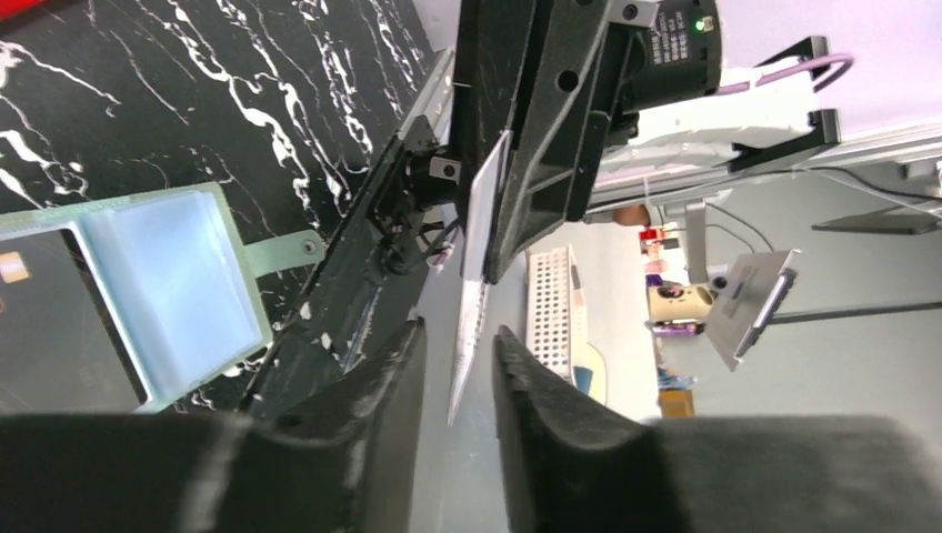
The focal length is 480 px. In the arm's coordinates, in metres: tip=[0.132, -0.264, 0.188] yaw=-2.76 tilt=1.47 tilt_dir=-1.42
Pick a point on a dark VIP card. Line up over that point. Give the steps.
Dark VIP card: at (67, 371)
Where the gripper would land: (106, 374)
Error right in the picture ≈ -0.016 m
Error up in the picture ≈ -0.002 m
Picture right, in the arm's axes = (cos(yaw), sin(yaw)) = (cos(-2.76), sin(-2.76)) = (-0.928, -0.372)
Picture up, in the arm's axes = (-sin(yaw), cos(yaw)) = (0.372, -0.928)
Move = error right × picture right + error up × picture up = -0.016 × (-0.928, -0.372) + (-0.002) × (0.372, -0.928) = (0.014, 0.008) m
Target = tip + move = (0.132, -0.264) + (0.014, 0.008) = (0.146, -0.256) m
Distance to move = √(0.014² + 0.008²) = 0.016 m
Lined up already (within 0.02 m)? 0.016 < 0.02, so yes
